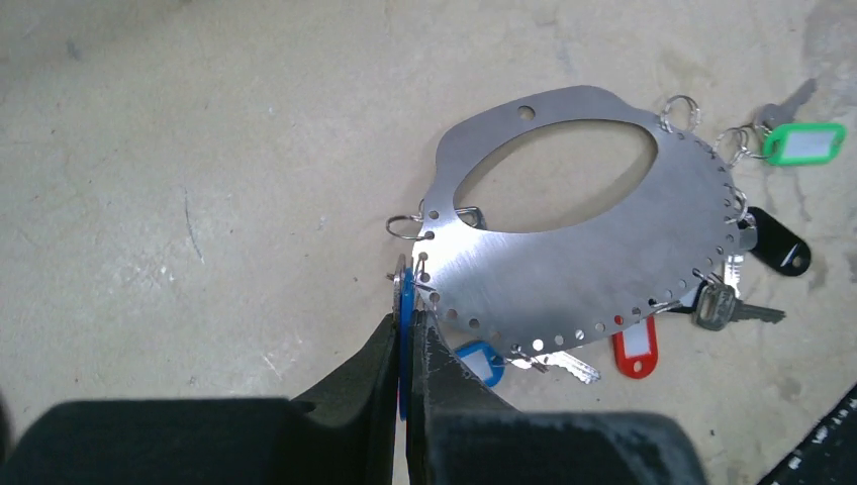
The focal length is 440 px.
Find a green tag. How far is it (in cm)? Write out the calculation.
Location: (801, 143)
Opposite edges: (804, 123), (804, 164)
Apparent size = 164 - 123 = 41 px
Actual size ≈ 2.2 cm
Distance = focal length × actual size / apparent size = 440 × 2.2 / 41 = 23.6 cm
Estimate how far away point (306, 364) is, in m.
0.198
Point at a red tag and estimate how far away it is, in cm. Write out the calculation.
Location: (635, 343)
Opposite edges: (633, 325), (639, 378)
Apparent size = √((639 - 633)² + (378 - 325)²) = 53 px
Actual size ≈ 2.7 cm
Distance = focal length × actual size / apparent size = 440 × 2.7 / 53 = 22.4 cm
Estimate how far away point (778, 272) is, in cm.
22.9
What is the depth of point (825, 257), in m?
0.236
